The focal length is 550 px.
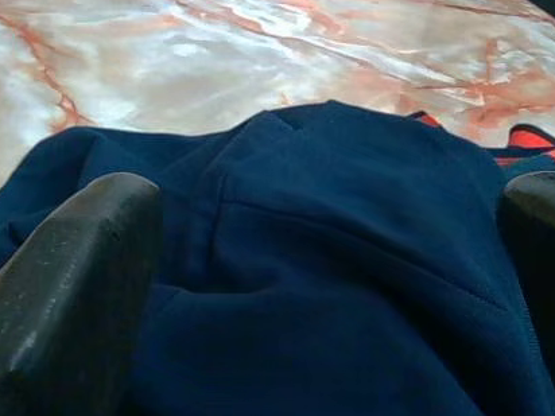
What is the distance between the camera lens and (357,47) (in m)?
0.471

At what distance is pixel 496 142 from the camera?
0.381 m

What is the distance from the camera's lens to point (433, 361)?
115 millimetres

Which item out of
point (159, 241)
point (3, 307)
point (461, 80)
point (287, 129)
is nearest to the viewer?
point (3, 307)

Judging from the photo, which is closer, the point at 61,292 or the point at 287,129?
the point at 61,292

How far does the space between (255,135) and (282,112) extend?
0.026m

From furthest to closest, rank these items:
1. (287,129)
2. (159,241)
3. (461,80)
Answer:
(461,80), (287,129), (159,241)

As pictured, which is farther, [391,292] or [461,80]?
[461,80]

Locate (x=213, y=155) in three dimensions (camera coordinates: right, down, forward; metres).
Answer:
(-0.020, -0.016, 0.169)

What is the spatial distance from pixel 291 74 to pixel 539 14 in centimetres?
50.3

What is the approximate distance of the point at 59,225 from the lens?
0.251 ft

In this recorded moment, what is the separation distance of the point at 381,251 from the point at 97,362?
7.4cm

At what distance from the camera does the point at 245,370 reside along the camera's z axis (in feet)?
0.371

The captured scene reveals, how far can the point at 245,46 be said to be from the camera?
0.423 meters

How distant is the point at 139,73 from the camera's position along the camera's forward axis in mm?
349

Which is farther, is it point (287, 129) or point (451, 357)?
point (287, 129)

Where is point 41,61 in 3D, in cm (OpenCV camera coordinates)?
(-14.4, -8.9, 33.0)

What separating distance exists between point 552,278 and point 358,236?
5.4 centimetres

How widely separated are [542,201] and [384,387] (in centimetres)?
4.8

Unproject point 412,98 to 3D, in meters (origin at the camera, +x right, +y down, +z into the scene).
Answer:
(0.103, -0.084, 0.409)

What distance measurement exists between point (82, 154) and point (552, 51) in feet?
1.823

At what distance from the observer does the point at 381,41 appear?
49.8 centimetres

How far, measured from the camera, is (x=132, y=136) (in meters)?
0.256
